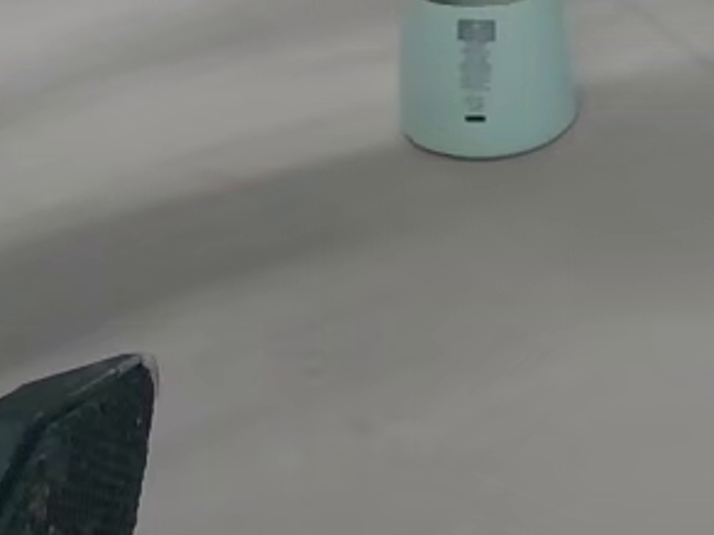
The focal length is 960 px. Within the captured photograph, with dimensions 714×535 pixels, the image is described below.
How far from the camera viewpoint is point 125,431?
0.311 ft

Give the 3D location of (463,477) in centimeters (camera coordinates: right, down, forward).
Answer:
(3.2, 6.2, 28.1)

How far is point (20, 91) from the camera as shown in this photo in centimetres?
53.7

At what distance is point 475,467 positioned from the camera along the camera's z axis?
0.927 feet

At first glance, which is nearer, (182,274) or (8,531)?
(8,531)

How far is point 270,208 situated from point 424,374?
12.5 cm

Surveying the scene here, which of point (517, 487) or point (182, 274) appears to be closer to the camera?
point (517, 487)

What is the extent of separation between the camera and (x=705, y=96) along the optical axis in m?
0.43

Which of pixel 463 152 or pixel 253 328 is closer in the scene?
pixel 253 328

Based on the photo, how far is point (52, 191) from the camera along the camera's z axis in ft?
1.47

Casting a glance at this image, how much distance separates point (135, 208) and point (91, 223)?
0.064ft

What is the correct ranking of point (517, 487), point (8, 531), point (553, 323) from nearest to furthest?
point (8, 531) → point (517, 487) → point (553, 323)

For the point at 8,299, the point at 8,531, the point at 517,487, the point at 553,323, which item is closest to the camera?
the point at 8,531

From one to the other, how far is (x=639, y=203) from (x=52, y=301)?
23.4cm

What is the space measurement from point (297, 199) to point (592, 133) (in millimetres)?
133

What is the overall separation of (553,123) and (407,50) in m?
0.07

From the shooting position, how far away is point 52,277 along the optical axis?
39.6cm

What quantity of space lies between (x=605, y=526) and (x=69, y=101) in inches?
14.82

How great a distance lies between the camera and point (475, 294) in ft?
1.13

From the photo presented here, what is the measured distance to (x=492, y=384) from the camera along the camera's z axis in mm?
309

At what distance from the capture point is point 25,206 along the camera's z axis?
1.453 feet

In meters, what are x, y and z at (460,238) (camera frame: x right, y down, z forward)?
(0.041, -0.011, 0.373)

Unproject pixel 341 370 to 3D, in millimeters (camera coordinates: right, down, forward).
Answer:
(-5, 35, 325)
